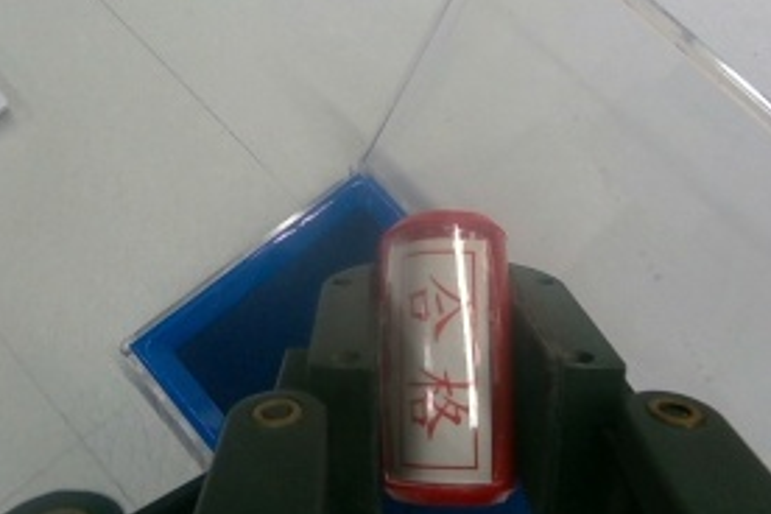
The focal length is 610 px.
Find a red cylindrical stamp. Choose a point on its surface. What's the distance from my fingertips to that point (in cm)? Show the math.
Where the fingertips would meet: at (432, 316), depth ≈ 11.2 cm
Red cylindrical stamp: at (445, 261), depth ≈ 9.1 cm
Forward = object depth - fingertip depth = 9.1 - 11.2 = -2.1 cm
Right of the fingertips ≈ 0.0 cm
Down from the fingertips ≈ -1.0 cm
Total distance = √(forward² + right² + down²) = √((-2.1)² + 0.0² + (-1.0)²) = 2.3 cm
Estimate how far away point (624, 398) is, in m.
0.073
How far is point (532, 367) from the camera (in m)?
0.082
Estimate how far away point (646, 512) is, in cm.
6.2
